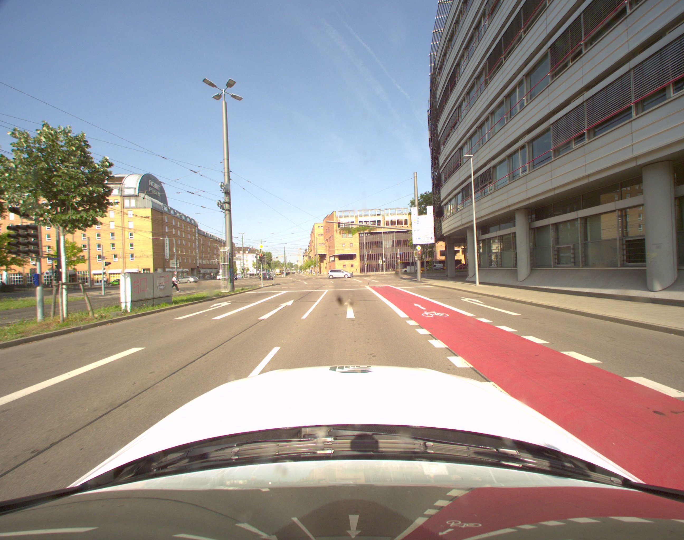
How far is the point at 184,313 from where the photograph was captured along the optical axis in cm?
922

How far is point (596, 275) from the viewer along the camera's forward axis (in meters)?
10.2

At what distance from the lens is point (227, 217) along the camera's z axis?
57.9 feet

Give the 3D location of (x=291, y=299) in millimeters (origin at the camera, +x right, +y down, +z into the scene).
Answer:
(-2825, 1571, 13198)

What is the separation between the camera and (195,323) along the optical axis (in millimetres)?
7385

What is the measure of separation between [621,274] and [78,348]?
16.1m

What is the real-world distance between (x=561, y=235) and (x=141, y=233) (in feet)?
271

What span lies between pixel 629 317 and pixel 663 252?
3.28m

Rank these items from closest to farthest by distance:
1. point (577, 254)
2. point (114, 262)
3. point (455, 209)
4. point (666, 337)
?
1. point (666, 337)
2. point (577, 254)
3. point (455, 209)
4. point (114, 262)

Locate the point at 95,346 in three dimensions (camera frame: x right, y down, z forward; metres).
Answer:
(-5.26, 1.61, 5.36)

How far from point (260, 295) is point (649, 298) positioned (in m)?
16.6

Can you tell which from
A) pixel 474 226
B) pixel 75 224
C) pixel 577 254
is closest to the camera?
pixel 75 224

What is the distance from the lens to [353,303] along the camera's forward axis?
1116 centimetres

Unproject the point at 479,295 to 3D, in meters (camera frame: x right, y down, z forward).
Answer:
(6.65, 1.33, 12.87)

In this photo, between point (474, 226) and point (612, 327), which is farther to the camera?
point (474, 226)

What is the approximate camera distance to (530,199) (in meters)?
12.6

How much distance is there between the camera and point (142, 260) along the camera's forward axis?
215 feet

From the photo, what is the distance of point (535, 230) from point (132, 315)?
18688mm

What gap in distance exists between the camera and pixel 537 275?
13209 millimetres

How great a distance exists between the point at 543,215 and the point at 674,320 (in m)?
8.87

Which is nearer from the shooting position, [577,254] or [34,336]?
[34,336]

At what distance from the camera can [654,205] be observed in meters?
7.93

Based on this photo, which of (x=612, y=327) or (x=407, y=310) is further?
(x=407, y=310)
